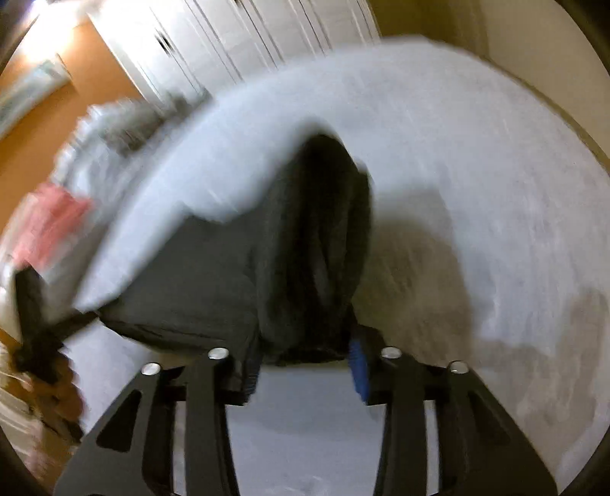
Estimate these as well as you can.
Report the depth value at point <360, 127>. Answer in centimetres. 40.4 centimeters.
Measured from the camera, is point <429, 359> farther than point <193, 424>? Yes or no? Yes.
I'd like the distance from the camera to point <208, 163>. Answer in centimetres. 63.5 centimeters.
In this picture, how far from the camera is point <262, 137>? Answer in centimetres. 56.9 centimeters.
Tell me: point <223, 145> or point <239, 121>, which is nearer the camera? Point <223, 145>.
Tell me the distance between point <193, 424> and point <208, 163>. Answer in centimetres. 71.1 centimeters.
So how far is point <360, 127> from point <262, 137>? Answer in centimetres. 27.9 centimeters.
